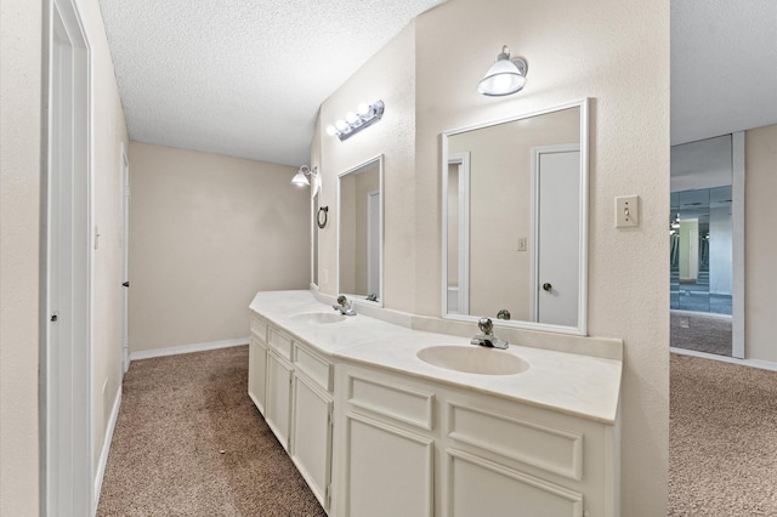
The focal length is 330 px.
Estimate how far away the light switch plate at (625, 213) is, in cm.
128.5
